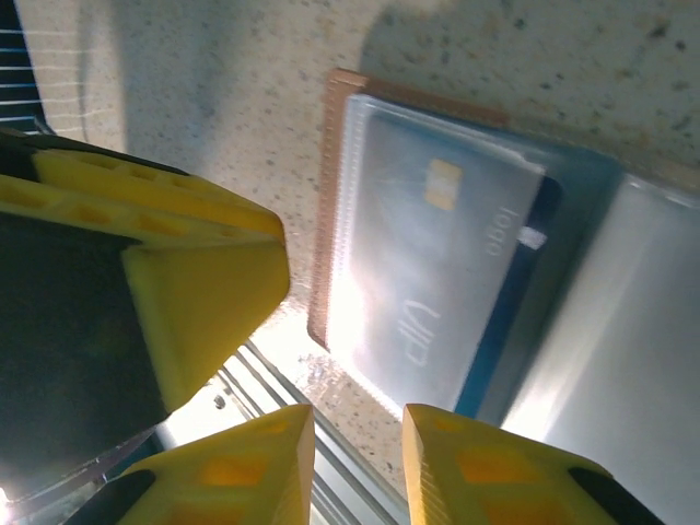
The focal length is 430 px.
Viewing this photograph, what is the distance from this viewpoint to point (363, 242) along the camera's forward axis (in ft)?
0.41

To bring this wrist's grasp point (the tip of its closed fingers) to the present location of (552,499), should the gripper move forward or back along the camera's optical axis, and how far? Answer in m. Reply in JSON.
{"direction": "back", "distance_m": 0.036}

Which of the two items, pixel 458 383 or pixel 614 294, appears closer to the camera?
pixel 614 294

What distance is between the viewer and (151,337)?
75 mm

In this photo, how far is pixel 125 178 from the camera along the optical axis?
0.349 ft

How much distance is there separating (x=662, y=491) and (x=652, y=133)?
0.07 m

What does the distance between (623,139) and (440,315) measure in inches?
2.22

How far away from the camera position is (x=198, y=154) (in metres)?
0.22

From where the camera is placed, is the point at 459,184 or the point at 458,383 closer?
the point at 459,184

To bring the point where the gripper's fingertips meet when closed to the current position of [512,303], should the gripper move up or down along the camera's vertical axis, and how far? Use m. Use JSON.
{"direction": "up", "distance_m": 0.026}

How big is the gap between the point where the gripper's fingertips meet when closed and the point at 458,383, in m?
0.04

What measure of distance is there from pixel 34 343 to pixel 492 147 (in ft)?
0.30

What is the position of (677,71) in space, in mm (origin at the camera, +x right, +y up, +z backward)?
(57, 34, -74)

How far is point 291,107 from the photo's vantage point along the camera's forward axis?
6.03 inches

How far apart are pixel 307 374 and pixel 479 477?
0.472ft

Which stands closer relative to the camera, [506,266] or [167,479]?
[167,479]

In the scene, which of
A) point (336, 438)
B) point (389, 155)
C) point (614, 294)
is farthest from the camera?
point (336, 438)

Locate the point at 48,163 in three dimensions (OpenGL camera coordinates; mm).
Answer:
(-73, 25, -102)

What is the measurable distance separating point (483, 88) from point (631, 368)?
69 mm

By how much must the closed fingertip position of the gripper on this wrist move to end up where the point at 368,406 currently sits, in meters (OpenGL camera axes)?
(0.005, -0.023, -0.083)

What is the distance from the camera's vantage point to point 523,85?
9.3 cm

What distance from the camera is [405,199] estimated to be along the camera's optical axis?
0.11m

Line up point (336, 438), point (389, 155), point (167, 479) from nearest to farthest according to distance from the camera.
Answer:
1. point (167, 479)
2. point (389, 155)
3. point (336, 438)

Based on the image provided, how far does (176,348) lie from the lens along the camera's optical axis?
7.8 cm

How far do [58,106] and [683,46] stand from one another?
49.4cm

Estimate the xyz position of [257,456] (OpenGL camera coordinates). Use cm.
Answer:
(-1.5, -3.1, -6.9)

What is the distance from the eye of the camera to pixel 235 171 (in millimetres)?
196
